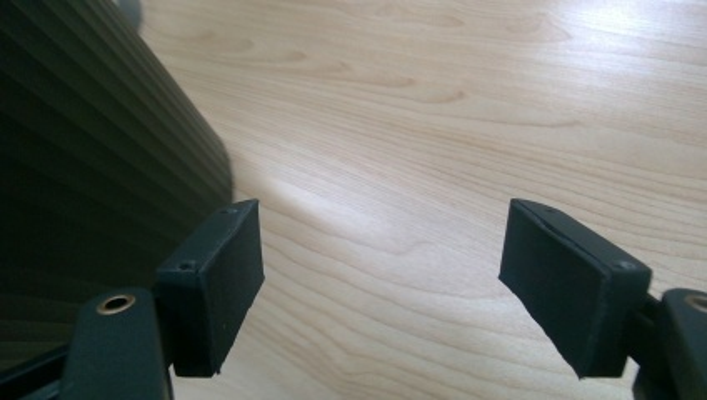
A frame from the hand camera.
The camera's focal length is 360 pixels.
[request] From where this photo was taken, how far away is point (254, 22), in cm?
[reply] Its depth is about 29.2 centimetres.
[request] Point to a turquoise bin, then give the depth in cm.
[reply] I don't see the turquoise bin anywhere in the frame.
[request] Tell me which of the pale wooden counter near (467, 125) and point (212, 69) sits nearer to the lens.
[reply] I'd say the pale wooden counter near (467, 125).
